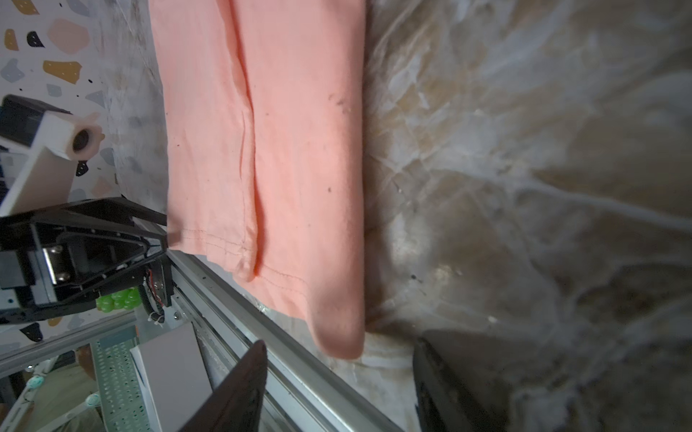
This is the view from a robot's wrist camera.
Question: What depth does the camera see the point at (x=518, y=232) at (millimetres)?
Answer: That's 68 millimetres.

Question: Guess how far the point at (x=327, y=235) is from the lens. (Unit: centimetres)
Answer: Roughly 9.4 centimetres.

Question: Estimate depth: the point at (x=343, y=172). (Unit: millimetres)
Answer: Estimated at 87 millimetres.

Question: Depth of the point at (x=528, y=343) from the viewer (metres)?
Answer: The depth is 0.070 metres.

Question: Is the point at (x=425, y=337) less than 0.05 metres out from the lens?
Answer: No

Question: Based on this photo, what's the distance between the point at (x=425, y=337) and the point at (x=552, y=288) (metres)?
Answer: I'd say 0.044 metres.

